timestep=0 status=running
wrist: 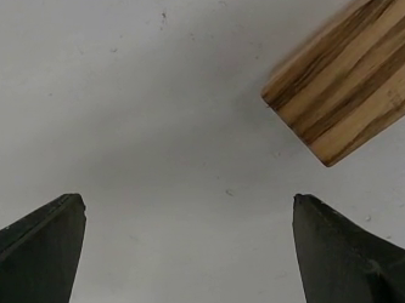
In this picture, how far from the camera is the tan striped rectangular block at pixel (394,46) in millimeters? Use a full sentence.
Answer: Along the camera's viewing axis, the tan striped rectangular block at pixel (394,46) is 116 millimeters out.
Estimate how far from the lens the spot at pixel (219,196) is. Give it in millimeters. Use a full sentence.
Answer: From where the picture was taken, the spot at pixel (219,196) is about 182 millimeters away.
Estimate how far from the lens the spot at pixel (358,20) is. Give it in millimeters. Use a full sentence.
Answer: The spot at pixel (358,20) appears at a camera distance of 117 millimeters.
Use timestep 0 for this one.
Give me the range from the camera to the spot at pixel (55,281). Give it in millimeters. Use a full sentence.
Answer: Relative to the camera, the spot at pixel (55,281) sits at a depth of 124 millimeters.
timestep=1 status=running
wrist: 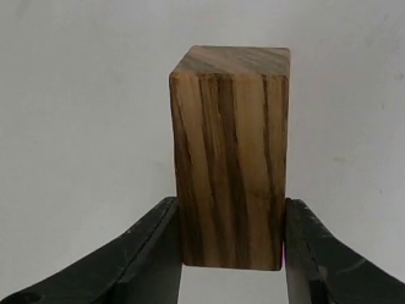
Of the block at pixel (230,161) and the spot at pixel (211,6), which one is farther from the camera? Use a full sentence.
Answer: In terms of distance to the camera, between the spot at pixel (211,6) and the block at pixel (230,161) the larger belongs to the spot at pixel (211,6).
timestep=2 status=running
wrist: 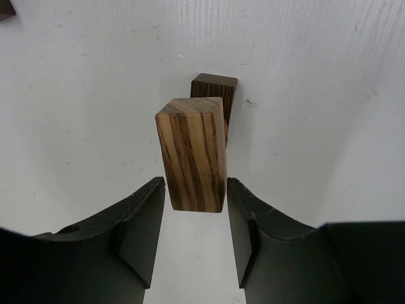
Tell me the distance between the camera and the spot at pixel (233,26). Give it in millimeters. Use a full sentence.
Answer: The camera sees the spot at pixel (233,26) at a depth of 172 millimeters.
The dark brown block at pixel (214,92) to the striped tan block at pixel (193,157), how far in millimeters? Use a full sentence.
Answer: The dark brown block at pixel (214,92) and the striped tan block at pixel (193,157) sit about 61 millimeters from each other.
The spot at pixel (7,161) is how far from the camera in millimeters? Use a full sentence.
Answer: Looking through the camera, the spot at pixel (7,161) is about 279 millimeters away.
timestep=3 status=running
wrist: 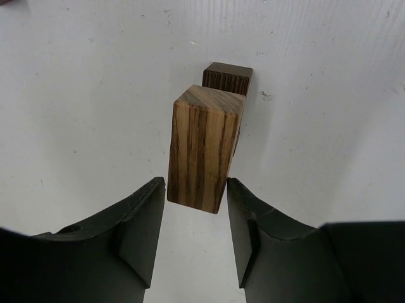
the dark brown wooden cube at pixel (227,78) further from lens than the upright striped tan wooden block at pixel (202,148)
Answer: yes
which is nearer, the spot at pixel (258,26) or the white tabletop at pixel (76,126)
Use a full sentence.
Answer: Comparing how far the spot at pixel (258,26) and the white tabletop at pixel (76,126) are from the camera, the nearer is the spot at pixel (258,26).
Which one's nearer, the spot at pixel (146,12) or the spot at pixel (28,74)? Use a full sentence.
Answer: Of the spot at pixel (146,12) and the spot at pixel (28,74), the lower depth value goes to the spot at pixel (146,12).
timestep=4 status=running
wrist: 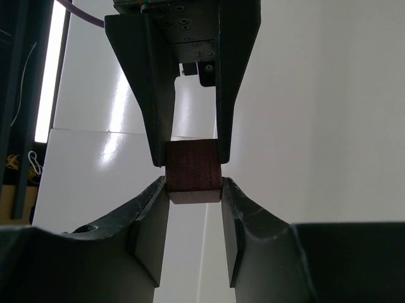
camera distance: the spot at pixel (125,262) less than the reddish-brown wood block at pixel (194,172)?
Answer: yes
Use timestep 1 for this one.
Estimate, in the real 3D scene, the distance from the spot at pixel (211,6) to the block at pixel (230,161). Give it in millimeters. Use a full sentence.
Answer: Going straight from the spot at pixel (211,6) to the block at pixel (230,161) covers 82 millimeters.
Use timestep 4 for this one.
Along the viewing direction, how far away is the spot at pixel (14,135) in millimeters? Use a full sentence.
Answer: From the lens, the spot at pixel (14,135) is about 1463 millimeters away.
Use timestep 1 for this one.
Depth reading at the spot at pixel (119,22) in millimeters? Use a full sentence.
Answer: The range from the camera to the spot at pixel (119,22) is 195 millimeters.
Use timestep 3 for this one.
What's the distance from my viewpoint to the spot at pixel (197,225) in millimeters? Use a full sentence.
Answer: Looking through the camera, the spot at pixel (197,225) is about 271 millimeters away.
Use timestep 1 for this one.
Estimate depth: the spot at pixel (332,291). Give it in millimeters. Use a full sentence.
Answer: Along the camera's viewing axis, the spot at pixel (332,291) is 75 millimeters out.
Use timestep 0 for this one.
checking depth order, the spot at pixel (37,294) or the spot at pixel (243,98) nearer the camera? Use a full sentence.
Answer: Depth-wise, of the spot at pixel (37,294) and the spot at pixel (243,98), the nearer is the spot at pixel (37,294).
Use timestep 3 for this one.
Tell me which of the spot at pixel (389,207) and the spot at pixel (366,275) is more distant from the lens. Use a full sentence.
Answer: For the spot at pixel (389,207) versus the spot at pixel (366,275), the deeper object is the spot at pixel (389,207).
